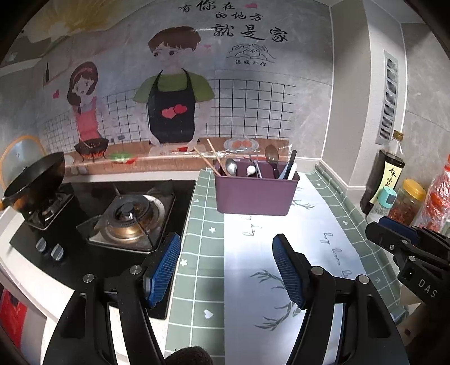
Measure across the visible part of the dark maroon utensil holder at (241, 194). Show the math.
Real span ≈ 18.0 cm
Opposite edges: (215, 186), (295, 189)
Span in pixels = √((295 - 215)² + (189 - 186)²) = 80 px
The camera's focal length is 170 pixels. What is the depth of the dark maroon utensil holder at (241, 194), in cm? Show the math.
Depth = focal length × real span / span in pixels = 170 × 18.0 / 80 = 38.2 cm
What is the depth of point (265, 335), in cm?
18.5
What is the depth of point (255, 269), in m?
0.290
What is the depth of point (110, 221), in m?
0.336
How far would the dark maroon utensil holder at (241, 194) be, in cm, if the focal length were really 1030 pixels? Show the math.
Depth = focal length × real span / span in pixels = 1030 × 18.0 / 80 = 231.8 cm
